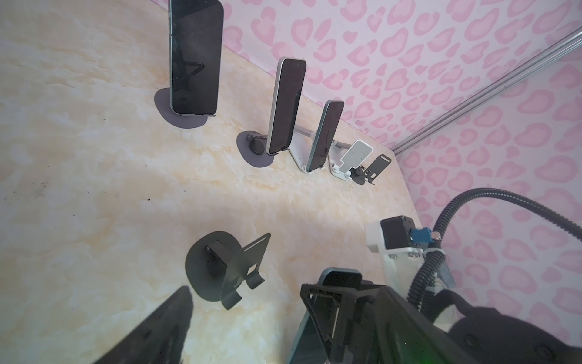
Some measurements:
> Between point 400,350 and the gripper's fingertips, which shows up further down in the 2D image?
point 400,350
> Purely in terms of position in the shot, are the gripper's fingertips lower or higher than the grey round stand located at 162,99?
lower
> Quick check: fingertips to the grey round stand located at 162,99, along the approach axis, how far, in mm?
306mm
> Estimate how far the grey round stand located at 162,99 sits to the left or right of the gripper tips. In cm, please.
20.7cm to the left
